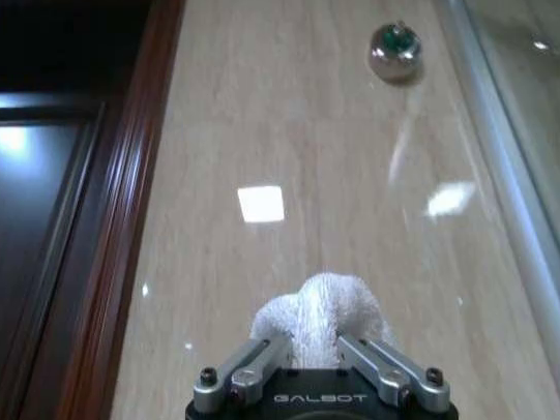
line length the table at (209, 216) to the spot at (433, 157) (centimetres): Not in frame
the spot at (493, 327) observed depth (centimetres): 35.2
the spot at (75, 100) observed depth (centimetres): 65.7
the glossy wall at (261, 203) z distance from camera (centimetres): 44.2
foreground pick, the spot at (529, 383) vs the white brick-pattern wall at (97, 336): No white brick-pattern wall in this image
